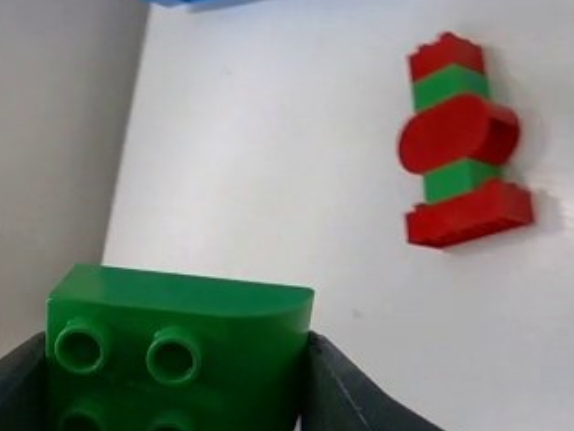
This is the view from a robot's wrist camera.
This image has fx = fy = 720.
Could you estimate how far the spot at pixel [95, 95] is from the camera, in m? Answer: Approx. 0.810 metres.
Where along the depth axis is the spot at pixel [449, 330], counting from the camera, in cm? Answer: Approx. 43.8 centimetres.
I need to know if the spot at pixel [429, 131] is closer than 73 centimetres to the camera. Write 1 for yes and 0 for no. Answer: 1
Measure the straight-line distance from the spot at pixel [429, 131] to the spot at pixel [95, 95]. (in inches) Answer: Approx. 19.4 inches.
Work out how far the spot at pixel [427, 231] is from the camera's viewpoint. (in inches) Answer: Approx. 16.6 inches.
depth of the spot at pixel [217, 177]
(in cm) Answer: Approx. 64.4 centimetres.
